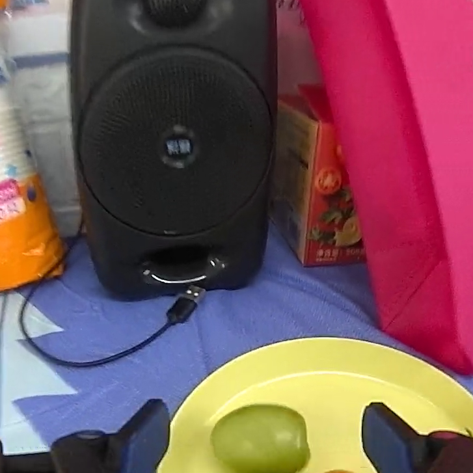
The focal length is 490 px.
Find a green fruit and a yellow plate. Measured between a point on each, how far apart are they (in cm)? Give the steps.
Green fruit: at (262, 440), depth ≈ 21.1 cm
Yellow plate: at (327, 379), depth ≈ 28.3 cm
Difference across the image ≈ 4.1 cm
Depth difference = 28.3 - 21.1 = 7.2 cm
Straight-line distance = √(difference across the image² + depth difference²) = √(4.1² + 7.2²) = 8.3 cm
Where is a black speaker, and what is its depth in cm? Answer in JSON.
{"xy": [172, 44], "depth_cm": 24.8}
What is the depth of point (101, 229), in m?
0.298
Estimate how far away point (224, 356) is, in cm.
29.7
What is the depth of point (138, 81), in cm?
25.2
